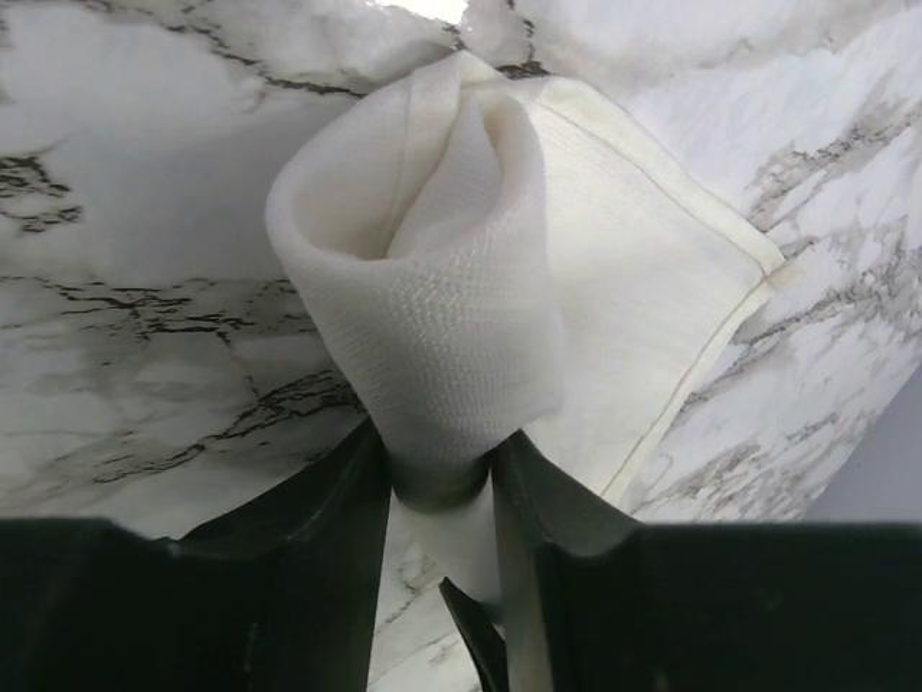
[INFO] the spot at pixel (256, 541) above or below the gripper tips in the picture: below
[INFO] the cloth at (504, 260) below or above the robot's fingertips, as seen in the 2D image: above
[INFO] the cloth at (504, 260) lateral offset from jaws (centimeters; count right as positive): 1.3
